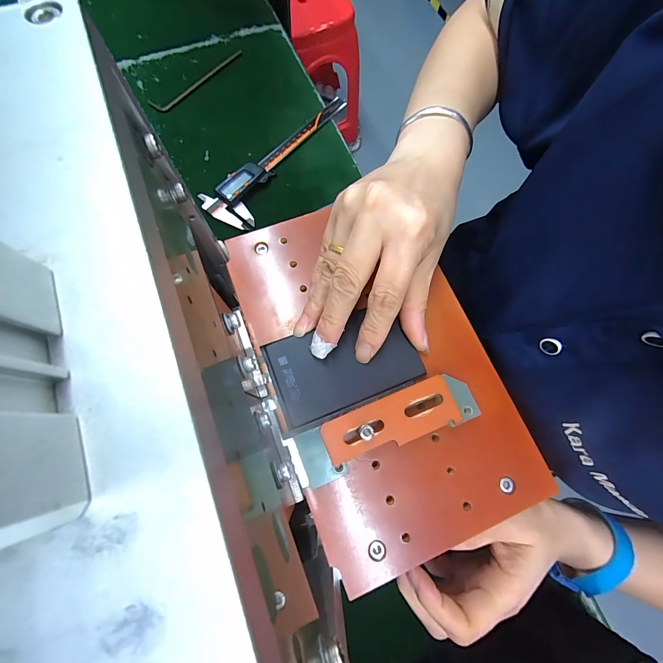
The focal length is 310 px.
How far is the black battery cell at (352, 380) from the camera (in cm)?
19.4
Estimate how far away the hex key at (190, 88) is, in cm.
41.5
